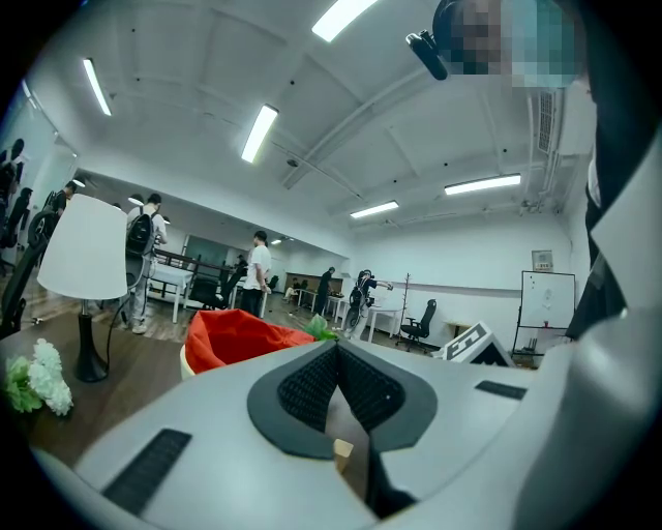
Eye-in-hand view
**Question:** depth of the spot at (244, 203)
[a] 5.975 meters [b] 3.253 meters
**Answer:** [b] 3.253 meters

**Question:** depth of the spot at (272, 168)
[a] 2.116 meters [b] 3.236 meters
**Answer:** [b] 3.236 meters

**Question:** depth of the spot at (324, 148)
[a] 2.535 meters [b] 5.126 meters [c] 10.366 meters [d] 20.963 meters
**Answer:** [a] 2.535 meters

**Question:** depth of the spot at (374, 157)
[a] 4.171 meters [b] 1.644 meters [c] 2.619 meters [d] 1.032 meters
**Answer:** [c] 2.619 meters

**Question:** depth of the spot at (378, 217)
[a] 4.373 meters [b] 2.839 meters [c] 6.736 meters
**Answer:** [a] 4.373 meters

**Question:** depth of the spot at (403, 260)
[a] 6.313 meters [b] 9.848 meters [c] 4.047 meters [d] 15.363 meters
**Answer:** [c] 4.047 meters

